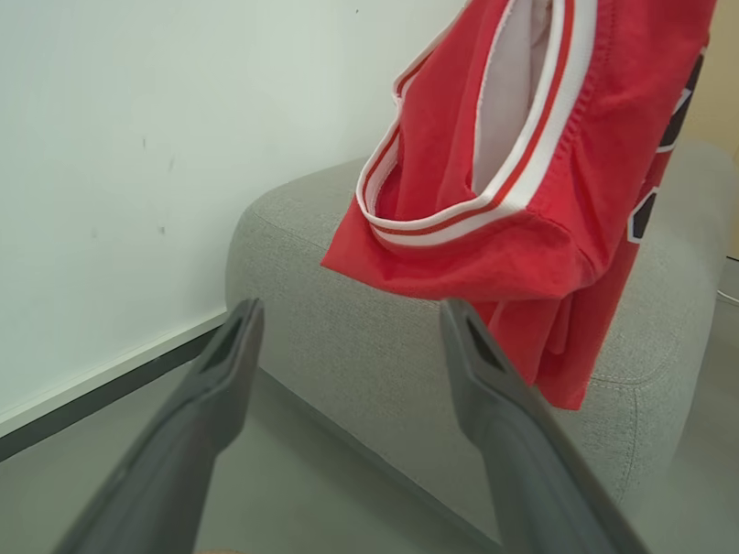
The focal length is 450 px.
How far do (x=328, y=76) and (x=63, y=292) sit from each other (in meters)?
0.555

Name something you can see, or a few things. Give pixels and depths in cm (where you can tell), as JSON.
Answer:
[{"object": "seat", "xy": [347, 332], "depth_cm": 50.3}, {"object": "hanging garment", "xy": [520, 159]}]

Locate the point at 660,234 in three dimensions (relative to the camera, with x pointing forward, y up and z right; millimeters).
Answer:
(573, 53, 368)

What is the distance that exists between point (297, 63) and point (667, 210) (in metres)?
0.610

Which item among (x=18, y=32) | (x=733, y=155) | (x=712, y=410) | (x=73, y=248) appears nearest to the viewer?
(x=18, y=32)

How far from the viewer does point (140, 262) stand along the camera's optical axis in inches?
25.34

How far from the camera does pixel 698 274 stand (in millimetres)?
542

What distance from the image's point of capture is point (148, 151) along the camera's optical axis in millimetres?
596

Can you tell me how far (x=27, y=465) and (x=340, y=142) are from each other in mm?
741

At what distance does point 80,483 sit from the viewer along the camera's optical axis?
55.4 centimetres

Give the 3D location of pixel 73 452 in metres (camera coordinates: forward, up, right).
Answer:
(0.591, -0.249, -0.418)

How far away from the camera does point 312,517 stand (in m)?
0.565

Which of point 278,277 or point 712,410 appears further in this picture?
point 712,410

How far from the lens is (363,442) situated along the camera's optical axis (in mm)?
548

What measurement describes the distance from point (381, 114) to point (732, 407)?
881mm

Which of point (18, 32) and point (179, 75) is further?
point (179, 75)

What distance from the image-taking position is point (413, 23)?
36.31 inches

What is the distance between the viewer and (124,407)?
26.41 inches
